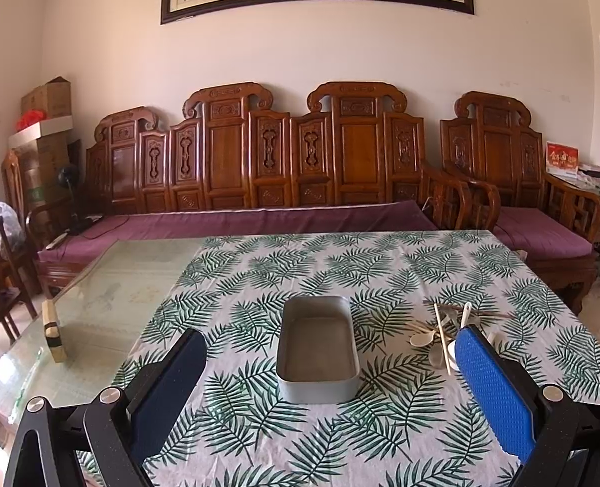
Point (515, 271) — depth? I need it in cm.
Somewhere near 68.0 centimeters.

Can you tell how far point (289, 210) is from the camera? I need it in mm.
1529 millimeters from the camera.

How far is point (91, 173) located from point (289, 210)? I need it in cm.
Approximately 139.6 centimeters.

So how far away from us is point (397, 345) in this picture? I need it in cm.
Around 51.1 centimeters.

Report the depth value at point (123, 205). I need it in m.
Its depth is about 1.704 meters.

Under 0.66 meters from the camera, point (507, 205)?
no

